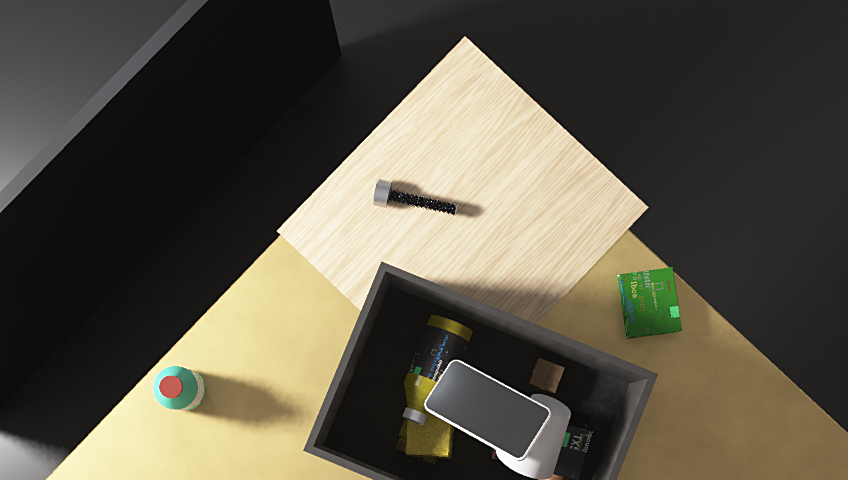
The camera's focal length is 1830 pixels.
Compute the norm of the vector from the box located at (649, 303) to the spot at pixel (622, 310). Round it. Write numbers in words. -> Four centimetres
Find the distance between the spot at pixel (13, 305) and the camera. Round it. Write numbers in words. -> Two hundred eighty-nine centimetres
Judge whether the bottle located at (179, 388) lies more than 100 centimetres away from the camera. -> Yes
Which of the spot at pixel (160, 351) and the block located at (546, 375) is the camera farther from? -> The spot at pixel (160, 351)
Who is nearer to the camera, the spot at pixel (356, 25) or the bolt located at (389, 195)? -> The bolt located at (389, 195)
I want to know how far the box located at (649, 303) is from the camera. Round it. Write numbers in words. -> Two hundred fifty-two centimetres
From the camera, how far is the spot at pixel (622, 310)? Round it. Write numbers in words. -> Two hundred fifty-five centimetres
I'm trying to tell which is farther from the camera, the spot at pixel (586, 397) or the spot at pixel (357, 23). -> The spot at pixel (357, 23)
